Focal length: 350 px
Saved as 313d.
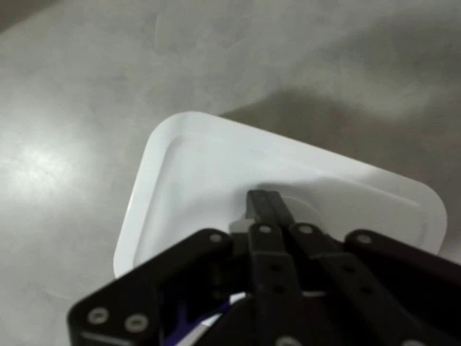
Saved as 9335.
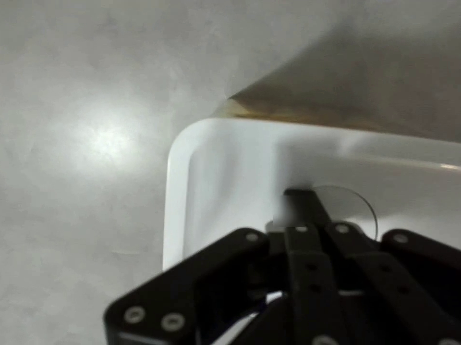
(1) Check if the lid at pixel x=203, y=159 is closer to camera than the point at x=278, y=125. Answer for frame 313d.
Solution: Yes.
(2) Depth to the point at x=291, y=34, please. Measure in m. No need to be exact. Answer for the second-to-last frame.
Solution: I'd estimate 0.33 metres.
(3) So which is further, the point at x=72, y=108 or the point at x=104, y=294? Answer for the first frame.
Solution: I'd go with the point at x=72, y=108.
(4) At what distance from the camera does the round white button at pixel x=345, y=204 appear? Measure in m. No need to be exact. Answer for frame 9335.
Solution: Close to 0.17 metres.
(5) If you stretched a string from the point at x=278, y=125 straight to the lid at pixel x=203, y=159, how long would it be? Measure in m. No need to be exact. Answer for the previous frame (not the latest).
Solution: About 0.18 metres.
